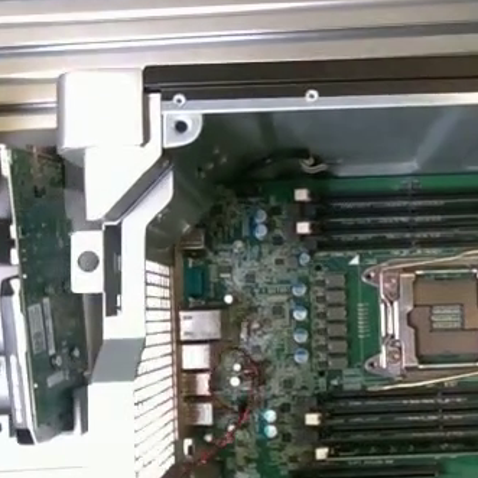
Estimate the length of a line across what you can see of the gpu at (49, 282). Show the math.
Physical span ≈ 15.7 cm
Endpoints: (38, 154), (63, 430)
Span in the image = √((63 − 38)² + (430 − 154)²) = 277 px
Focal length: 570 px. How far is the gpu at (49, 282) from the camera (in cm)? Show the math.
Depth = focal length × physical span ÷ span in the image = 570 × 15.7 ÷ 277 = 32.3 cm
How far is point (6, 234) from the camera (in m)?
0.360
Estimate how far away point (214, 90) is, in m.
0.212
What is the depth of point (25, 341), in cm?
29.2
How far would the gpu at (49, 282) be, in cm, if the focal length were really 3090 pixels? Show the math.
Depth = focal length × physical span ÷ span in the image = 3090 × 15.7 ÷ 277 = 175.1 cm
